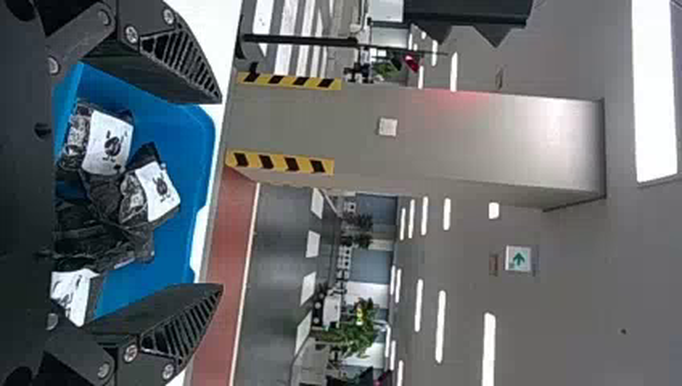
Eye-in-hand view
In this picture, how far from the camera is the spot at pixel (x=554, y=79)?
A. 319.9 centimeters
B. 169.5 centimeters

A

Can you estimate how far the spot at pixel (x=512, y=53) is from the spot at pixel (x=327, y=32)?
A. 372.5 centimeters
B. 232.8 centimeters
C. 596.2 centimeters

A

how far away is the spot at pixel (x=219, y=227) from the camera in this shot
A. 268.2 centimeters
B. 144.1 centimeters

A

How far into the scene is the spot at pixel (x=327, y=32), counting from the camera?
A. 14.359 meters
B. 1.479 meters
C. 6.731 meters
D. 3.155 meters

C

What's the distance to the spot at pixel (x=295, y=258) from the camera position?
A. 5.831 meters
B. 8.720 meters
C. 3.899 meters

A

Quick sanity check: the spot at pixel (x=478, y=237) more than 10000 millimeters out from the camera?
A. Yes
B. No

B

